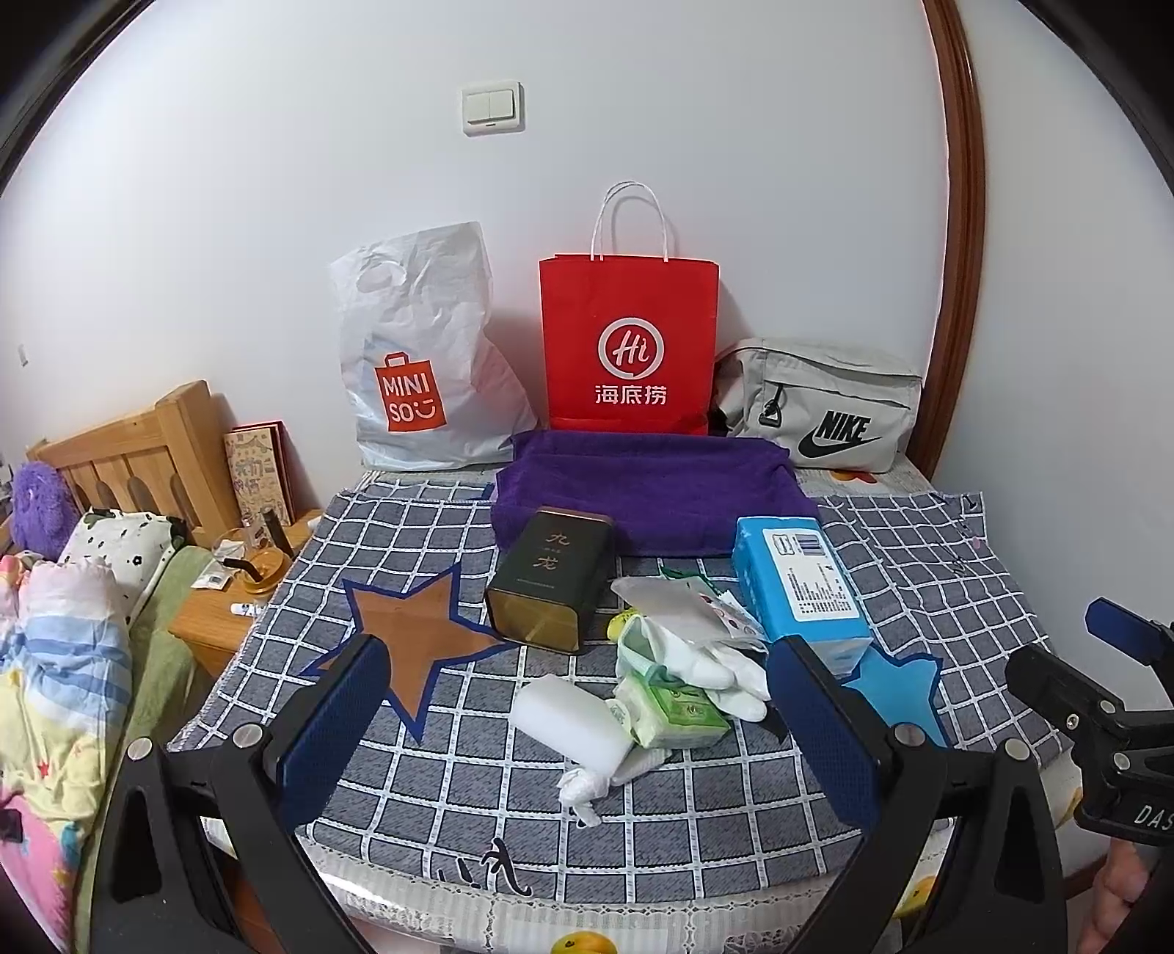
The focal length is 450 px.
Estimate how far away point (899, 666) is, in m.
0.32
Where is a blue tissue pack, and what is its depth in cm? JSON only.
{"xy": [800, 584], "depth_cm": 34.7}
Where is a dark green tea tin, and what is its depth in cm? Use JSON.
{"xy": [555, 580], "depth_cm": 35.2}
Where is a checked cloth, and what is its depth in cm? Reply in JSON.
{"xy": [954, 558], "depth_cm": 43.8}
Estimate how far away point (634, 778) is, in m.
0.28
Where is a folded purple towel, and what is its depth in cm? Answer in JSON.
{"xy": [646, 489], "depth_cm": 56.3}
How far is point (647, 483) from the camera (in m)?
0.57
